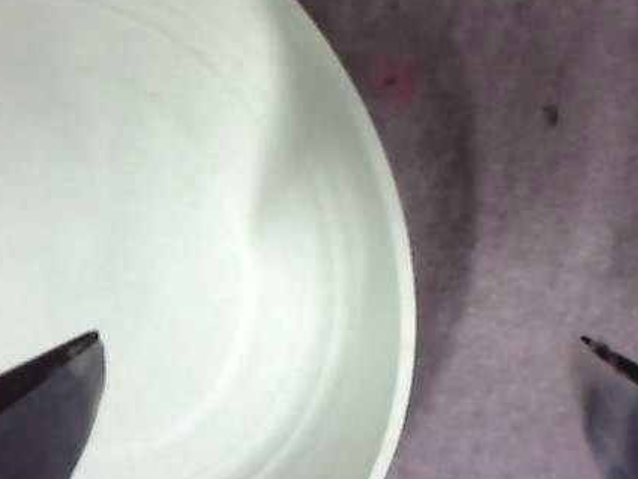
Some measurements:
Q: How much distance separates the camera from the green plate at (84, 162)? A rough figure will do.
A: 0.18 m
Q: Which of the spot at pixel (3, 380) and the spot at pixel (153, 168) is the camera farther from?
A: the spot at pixel (153, 168)
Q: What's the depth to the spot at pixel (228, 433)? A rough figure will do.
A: 0.19 m
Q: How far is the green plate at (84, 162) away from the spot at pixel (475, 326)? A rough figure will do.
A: 0.11 m
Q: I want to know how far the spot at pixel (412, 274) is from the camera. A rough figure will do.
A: 0.15 m
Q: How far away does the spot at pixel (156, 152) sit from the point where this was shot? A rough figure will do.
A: 0.17 m
